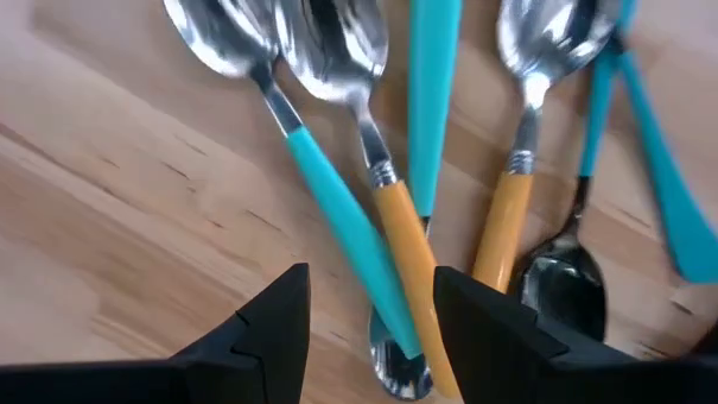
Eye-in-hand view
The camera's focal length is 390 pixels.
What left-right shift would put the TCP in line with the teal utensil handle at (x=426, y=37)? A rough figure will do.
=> 18 mm right
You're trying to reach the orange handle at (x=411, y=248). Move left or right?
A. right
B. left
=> A
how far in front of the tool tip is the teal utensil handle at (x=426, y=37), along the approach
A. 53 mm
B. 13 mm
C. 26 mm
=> A
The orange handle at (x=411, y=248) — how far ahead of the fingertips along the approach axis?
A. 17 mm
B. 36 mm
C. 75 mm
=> B
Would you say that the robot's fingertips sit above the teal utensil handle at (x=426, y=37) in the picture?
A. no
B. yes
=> A
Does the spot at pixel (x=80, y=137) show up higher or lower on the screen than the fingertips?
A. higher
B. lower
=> A
